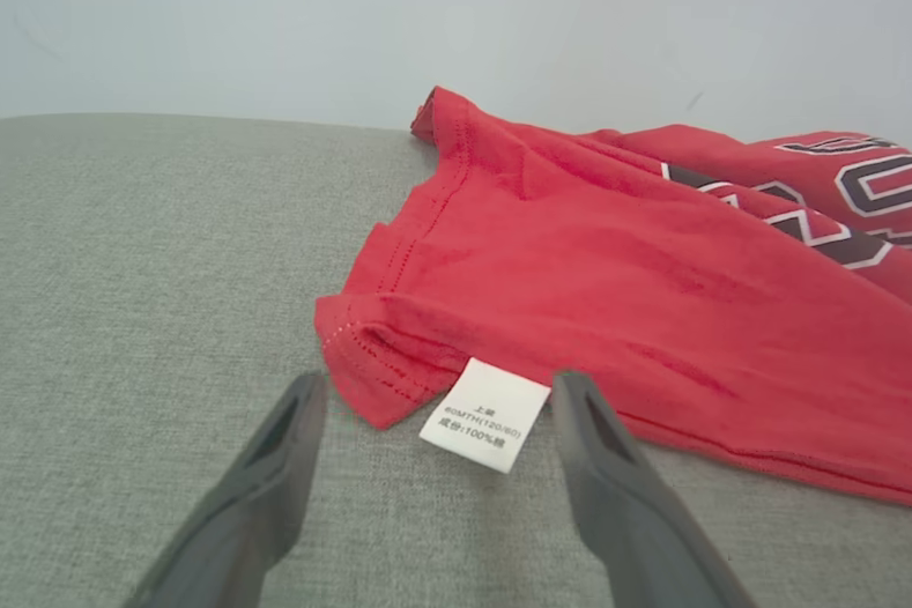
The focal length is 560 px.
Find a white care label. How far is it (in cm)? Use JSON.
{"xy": [481, 421], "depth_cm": 15.6}
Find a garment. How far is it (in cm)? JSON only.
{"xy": [855, 314], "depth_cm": 19.8}
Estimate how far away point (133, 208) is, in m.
0.261
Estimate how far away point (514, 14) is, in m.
0.472
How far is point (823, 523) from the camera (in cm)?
16.0
